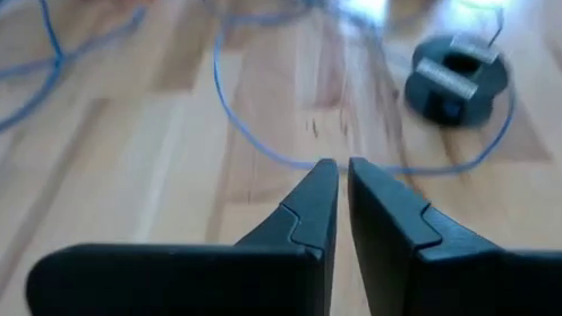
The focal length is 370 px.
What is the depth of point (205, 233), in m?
0.223
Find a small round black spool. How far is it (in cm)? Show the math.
Pixel: (460, 59)
Edges: (413, 70), (499, 91)
Apparent size = sqrt((499 - 413)^2 + (91 - 70)^2) = 89 px
Physical size: about 6.1 cm
Distance = focal length * physical size / apparent size = 370 * 6.1 / 89 = 25.4 cm
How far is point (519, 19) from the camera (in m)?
0.366
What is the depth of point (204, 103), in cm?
30.4
